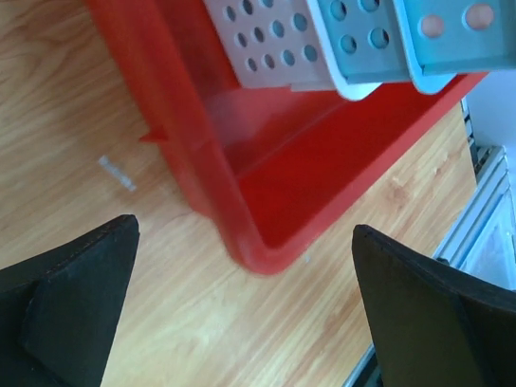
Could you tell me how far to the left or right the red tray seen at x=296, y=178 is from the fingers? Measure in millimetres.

30 mm to the right.

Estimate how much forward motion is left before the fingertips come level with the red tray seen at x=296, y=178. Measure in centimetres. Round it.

6 cm.

